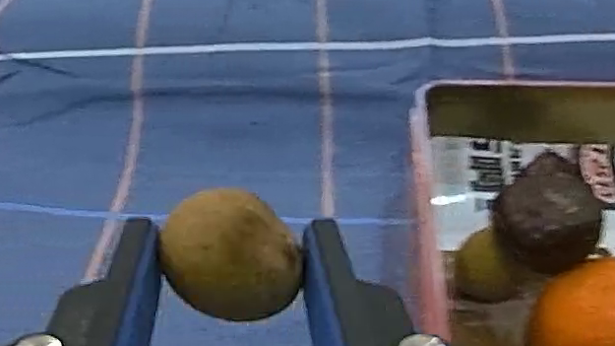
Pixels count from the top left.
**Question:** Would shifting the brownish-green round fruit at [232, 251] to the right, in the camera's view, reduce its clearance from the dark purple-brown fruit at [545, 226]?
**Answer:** yes

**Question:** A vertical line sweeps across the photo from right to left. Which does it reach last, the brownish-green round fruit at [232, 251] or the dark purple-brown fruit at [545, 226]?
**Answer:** the brownish-green round fruit

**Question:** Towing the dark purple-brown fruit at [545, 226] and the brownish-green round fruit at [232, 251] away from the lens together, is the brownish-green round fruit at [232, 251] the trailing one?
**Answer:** yes

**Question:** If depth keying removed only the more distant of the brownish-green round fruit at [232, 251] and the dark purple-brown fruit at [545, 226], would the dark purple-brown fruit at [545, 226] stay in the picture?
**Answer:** no

